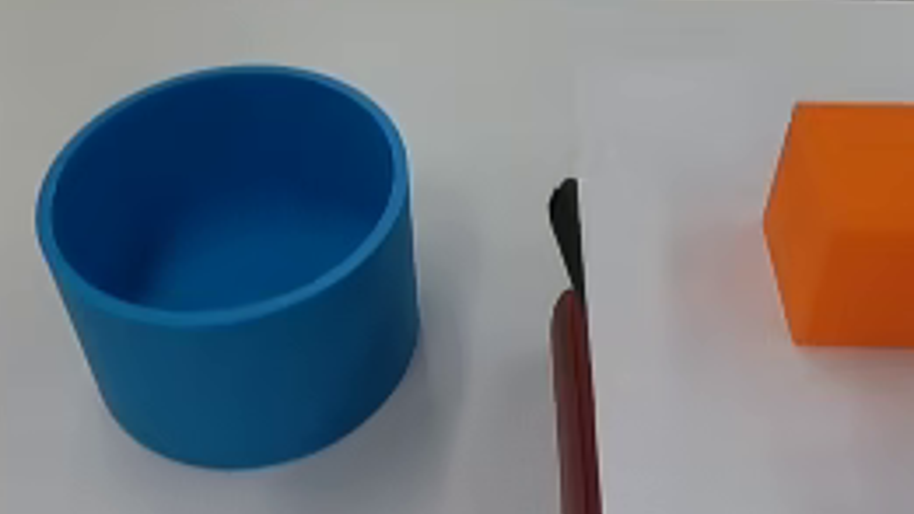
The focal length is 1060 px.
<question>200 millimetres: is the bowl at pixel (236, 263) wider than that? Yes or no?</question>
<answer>no</answer>
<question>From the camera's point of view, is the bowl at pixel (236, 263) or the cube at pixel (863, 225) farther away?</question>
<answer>the bowl</answer>
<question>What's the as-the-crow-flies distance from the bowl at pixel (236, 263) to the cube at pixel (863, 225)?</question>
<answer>36.1 centimetres</answer>
